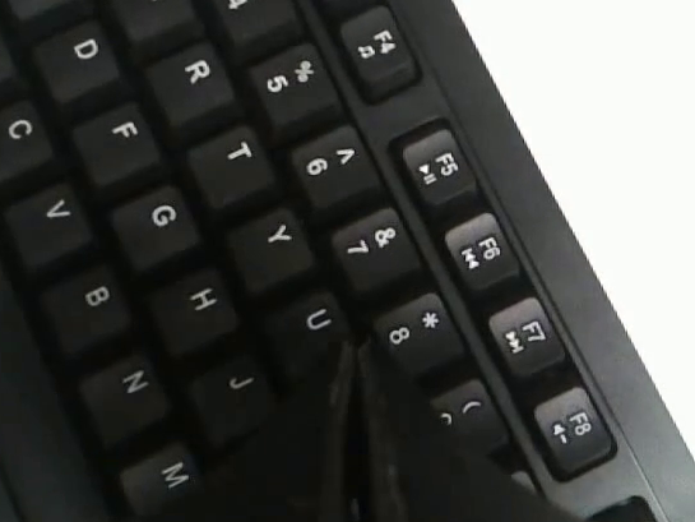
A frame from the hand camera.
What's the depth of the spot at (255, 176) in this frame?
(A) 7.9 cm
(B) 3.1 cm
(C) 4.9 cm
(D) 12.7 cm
D
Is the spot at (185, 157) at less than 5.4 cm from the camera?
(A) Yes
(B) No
B
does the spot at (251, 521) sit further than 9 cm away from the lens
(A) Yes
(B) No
B
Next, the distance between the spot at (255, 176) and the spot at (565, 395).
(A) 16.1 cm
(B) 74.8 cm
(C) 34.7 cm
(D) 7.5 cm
D
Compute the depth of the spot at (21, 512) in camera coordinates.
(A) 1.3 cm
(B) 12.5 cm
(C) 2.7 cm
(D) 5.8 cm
B
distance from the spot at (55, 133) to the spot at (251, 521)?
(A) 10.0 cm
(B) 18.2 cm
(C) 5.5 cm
A
